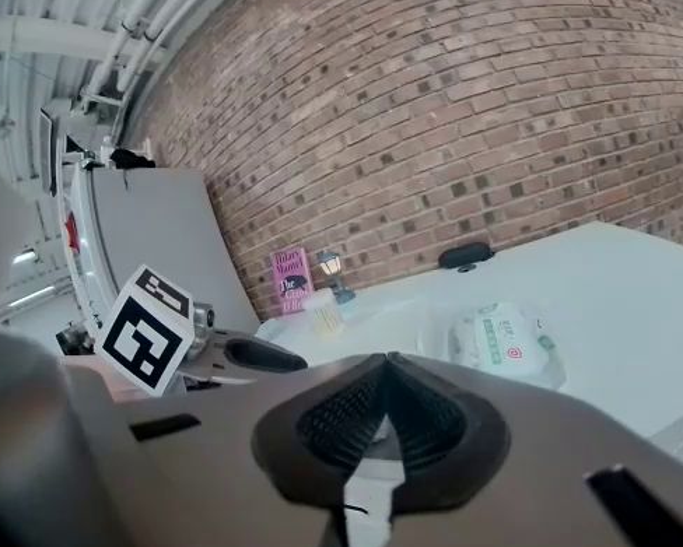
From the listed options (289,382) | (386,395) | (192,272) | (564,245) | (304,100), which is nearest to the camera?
(289,382)

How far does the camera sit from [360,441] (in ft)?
0.29

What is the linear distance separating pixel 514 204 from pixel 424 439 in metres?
0.70

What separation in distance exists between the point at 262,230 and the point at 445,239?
0.75 meters

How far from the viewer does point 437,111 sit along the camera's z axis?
0.49 m

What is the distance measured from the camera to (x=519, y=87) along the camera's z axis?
0.35 metres

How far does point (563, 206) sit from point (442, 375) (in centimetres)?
76.6

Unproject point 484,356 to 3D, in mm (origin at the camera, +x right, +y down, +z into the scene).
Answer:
(159, 100, 201)

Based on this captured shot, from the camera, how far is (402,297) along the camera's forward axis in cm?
57.9

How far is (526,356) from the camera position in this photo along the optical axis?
172 millimetres

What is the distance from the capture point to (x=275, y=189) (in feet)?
2.69

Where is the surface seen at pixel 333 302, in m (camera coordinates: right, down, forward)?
(-0.014, 0.050, 0.367)

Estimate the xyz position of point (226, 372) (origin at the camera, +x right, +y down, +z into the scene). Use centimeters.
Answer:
(-10.2, 8.6, 17.3)

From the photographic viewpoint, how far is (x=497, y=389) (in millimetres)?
60

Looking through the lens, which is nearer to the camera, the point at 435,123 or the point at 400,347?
the point at 400,347

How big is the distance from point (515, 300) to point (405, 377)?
0.38m

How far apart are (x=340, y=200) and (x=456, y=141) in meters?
0.43

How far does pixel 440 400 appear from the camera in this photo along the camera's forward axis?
66 millimetres

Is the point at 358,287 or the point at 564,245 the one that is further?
the point at 358,287

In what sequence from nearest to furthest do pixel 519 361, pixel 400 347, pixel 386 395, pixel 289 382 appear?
pixel 289 382, pixel 386 395, pixel 519 361, pixel 400 347

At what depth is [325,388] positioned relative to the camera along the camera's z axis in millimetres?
78

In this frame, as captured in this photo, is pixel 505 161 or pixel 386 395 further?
pixel 505 161

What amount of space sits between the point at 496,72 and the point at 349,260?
0.82 m
